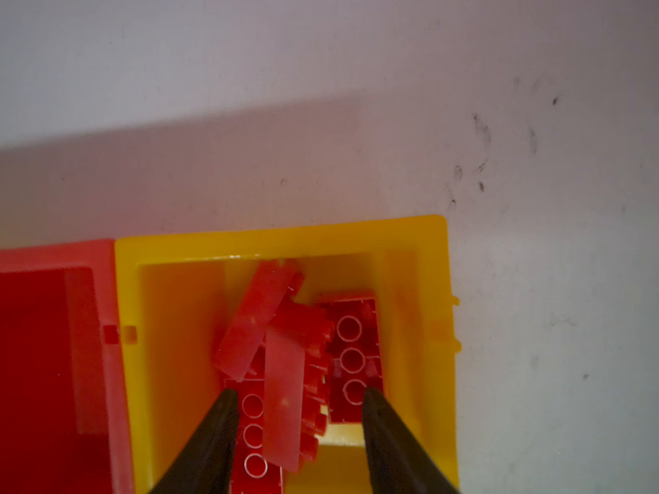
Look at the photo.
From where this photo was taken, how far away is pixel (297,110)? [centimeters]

17.0 cm.

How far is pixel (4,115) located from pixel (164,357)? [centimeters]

22.9 cm.

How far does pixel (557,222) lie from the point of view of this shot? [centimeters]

16.8 cm.

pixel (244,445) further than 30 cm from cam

No.

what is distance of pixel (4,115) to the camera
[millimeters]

177 mm.

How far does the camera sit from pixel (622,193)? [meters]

0.166 m.

